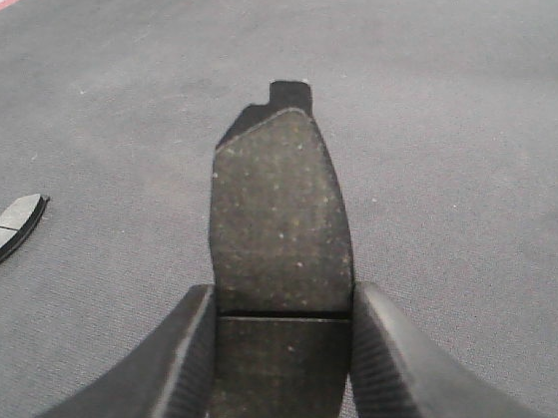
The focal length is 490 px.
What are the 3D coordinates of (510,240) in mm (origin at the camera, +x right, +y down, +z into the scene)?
(194, 27, 420)

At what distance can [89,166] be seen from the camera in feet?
1.81

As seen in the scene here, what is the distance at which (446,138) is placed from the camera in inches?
20.84

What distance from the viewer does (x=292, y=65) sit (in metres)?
0.68

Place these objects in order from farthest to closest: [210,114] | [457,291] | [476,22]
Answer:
[476,22] > [210,114] > [457,291]

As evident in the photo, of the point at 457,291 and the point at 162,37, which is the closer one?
the point at 457,291

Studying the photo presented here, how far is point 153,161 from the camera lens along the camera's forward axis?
54.9cm

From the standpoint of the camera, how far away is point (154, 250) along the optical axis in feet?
1.48

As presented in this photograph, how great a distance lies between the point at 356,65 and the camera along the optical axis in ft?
2.17

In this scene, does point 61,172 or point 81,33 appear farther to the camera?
point 81,33

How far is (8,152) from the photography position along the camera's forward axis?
58.9cm

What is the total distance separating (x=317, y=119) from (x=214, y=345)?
0.48m

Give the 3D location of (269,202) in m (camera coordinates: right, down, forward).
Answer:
(-0.002, -0.002, 0.121)

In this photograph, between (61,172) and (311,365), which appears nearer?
(311,365)

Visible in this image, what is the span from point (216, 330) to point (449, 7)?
777 millimetres

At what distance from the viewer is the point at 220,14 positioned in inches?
32.77

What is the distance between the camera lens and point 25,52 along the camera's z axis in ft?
2.60

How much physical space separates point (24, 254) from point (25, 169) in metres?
0.14

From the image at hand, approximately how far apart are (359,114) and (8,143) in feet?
1.38

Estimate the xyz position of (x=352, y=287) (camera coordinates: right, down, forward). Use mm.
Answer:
(18, 19, 123)

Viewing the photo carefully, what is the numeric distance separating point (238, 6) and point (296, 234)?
815mm

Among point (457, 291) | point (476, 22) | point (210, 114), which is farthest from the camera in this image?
point (476, 22)

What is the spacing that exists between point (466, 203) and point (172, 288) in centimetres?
27.3
